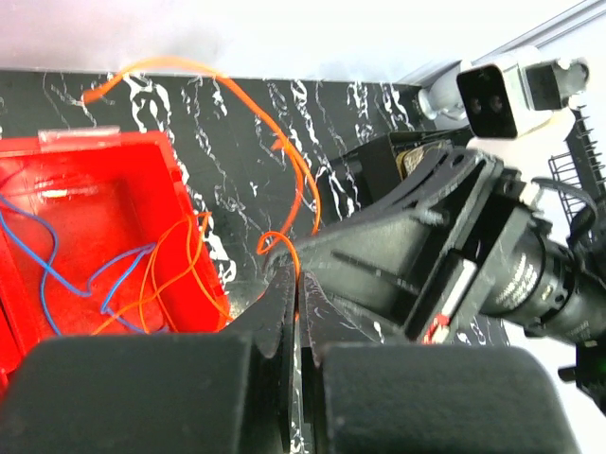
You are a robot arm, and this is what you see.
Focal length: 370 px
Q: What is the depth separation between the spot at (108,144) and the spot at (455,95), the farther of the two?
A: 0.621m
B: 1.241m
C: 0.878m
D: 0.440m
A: D
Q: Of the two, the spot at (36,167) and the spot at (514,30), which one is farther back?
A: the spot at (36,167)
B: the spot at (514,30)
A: B
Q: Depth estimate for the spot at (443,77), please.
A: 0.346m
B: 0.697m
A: B
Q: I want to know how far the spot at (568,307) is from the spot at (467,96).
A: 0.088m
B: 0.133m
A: B
